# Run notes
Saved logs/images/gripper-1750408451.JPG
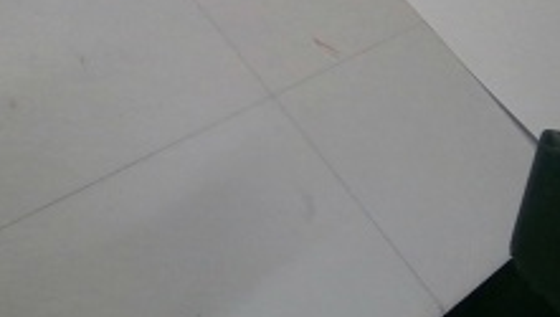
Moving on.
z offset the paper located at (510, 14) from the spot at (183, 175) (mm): 109
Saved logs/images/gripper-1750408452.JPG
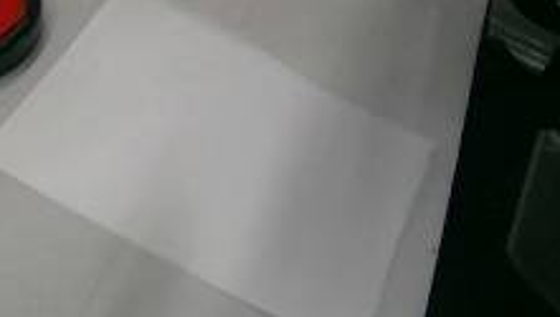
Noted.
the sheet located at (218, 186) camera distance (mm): 204
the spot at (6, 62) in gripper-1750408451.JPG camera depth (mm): 201
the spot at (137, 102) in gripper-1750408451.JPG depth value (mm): 210
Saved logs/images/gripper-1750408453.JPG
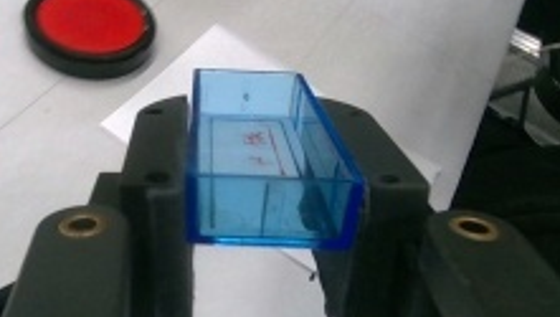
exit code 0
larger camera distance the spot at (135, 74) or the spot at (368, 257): spot at (135, 74)
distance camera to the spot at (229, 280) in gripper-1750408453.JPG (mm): 230
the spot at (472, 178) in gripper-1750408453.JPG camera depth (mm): 347
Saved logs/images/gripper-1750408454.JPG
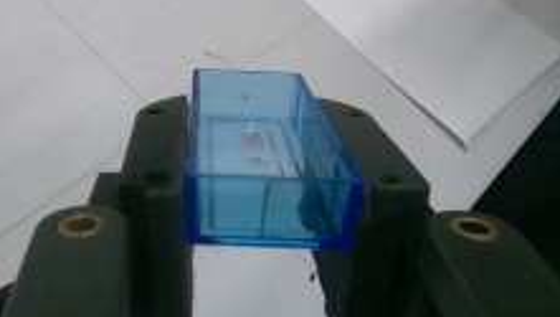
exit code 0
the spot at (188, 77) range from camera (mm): 225
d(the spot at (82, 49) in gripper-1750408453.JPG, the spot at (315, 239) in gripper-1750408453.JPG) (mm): 220
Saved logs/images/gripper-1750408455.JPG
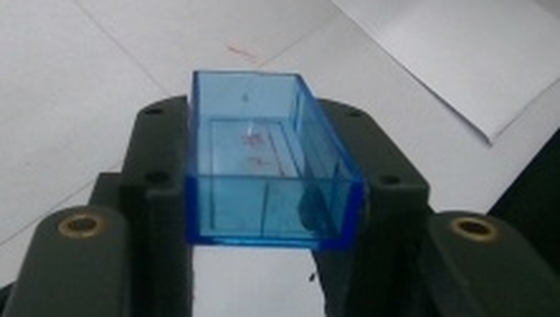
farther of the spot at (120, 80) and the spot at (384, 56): spot at (384, 56)
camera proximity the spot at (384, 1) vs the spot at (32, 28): spot at (32, 28)
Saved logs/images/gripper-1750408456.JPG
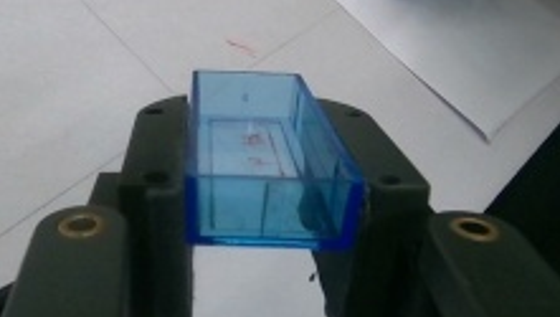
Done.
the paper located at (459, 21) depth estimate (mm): 290
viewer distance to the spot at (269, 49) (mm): 243
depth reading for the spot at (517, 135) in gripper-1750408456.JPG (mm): 262
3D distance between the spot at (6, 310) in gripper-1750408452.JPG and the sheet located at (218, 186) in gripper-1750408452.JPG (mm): 85
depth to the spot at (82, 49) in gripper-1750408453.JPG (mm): 270
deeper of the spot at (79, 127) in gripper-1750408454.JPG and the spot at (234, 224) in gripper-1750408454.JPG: spot at (79, 127) in gripper-1750408454.JPG
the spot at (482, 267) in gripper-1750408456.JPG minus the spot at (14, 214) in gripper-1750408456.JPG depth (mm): -96
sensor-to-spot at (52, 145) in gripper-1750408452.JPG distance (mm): 191
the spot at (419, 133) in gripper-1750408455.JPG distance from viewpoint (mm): 246
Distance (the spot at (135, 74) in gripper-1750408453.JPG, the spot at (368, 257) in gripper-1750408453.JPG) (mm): 227
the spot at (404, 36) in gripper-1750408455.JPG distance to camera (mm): 275
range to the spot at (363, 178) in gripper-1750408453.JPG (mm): 88
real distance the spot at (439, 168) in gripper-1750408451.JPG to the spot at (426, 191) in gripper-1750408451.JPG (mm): 14
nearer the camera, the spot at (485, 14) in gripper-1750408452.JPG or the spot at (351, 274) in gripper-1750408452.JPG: spot at (351, 274) in gripper-1750408452.JPG
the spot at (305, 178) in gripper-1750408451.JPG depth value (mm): 217
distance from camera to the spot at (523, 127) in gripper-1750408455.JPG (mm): 266
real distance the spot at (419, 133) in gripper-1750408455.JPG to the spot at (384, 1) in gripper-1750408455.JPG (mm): 77
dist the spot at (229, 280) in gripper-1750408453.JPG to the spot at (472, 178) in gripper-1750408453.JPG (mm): 183
